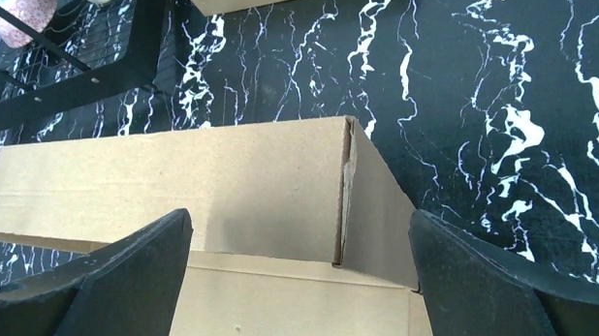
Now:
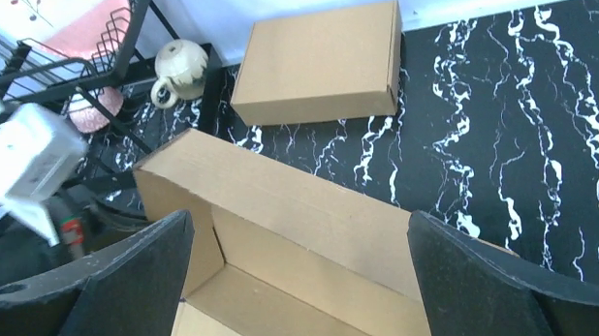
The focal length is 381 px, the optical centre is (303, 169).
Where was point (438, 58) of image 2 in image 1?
out of view
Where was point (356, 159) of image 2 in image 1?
[351, 43]
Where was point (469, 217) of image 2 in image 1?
[526, 113]
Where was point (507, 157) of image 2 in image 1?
[591, 13]
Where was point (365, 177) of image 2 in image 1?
[365, 68]
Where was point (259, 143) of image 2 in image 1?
[221, 38]
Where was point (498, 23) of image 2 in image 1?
out of view
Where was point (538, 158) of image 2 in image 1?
out of view
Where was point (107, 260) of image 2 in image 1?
on the gripper
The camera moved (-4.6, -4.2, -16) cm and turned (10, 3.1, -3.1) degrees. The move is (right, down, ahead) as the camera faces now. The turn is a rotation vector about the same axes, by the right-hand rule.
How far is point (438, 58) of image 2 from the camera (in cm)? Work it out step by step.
In image 1: out of view, so can't triangulate
Estimated depth ≈ 59.4 cm
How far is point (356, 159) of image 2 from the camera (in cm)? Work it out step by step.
In image 1: (351, 43)
Lens distortion: small
With the camera's turn undone = (351, 43) rotated by (-10, -3.1, 3.1) degrees = (333, 116)
Parallax in y = 116 − 159 = -43 px
Pixels from centre = 116 − 169 = -53 px
Depth = (focal length × move down − pixels from centre × move ahead) / parallax = (381 × (-4.2) − (-53) × (-16)) / (-43) = (-1600.2 − 848) / (-43) = -2448.2 / (-43) = 56.9 cm
